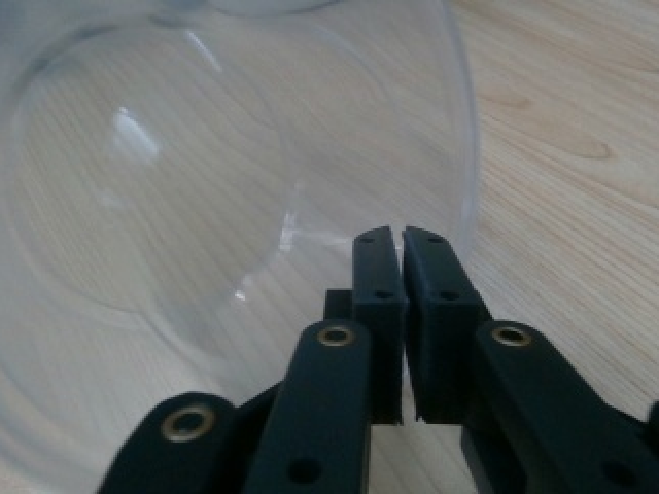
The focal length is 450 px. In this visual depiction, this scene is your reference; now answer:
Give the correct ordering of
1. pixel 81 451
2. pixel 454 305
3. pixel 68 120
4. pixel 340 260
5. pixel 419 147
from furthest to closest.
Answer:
pixel 68 120 → pixel 419 147 → pixel 340 260 → pixel 81 451 → pixel 454 305

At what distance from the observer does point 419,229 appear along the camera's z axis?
0.11 metres

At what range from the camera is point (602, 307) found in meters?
0.14

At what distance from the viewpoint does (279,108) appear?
0.21m

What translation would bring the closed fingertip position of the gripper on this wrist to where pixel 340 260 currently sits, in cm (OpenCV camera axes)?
(-1.0, -0.4, 4.8)

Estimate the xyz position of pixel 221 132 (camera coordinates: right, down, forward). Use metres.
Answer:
(-0.049, -0.052, 0.206)

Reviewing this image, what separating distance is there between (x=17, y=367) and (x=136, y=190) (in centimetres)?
8.0

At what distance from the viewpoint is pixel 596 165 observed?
0.558ft

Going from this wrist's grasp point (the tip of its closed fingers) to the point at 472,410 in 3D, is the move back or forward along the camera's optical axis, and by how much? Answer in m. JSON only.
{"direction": "back", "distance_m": 0.034}

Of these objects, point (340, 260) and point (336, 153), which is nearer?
point (340, 260)

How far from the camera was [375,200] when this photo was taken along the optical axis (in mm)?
174

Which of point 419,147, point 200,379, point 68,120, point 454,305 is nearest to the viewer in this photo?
point 454,305

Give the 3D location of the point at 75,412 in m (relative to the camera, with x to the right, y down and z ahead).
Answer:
(-0.077, 0.050, 0.139)

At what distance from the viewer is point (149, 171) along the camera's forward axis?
19.7 centimetres

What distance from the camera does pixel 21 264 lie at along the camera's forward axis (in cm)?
17.6

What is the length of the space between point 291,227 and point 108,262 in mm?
69

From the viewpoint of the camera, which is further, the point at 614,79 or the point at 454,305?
the point at 614,79

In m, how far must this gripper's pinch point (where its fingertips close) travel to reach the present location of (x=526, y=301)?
0.06

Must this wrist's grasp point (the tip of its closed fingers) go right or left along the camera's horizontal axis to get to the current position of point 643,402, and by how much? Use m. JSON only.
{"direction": "right", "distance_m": 0.074}

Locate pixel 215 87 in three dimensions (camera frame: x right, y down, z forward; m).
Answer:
(-0.057, -0.080, 0.226)

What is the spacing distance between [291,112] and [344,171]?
0.153 feet

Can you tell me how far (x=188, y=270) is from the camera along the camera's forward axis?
163 millimetres

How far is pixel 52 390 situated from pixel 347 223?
0.11 m

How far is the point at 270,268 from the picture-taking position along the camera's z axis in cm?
16.1

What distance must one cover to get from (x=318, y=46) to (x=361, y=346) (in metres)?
0.20

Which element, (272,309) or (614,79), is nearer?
(272,309)

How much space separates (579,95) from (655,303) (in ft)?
0.34
